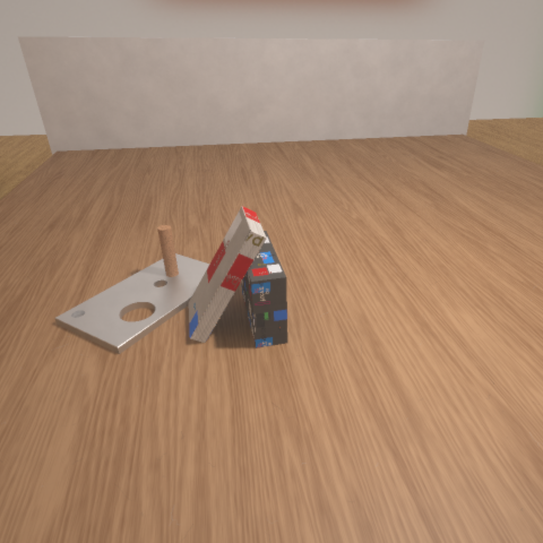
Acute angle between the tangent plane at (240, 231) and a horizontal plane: 58 deg
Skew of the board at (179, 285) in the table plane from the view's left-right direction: 57 deg
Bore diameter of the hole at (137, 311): 0.04 metres
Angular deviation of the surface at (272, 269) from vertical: 90 deg
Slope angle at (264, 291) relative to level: 90 deg
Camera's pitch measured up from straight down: 60 deg
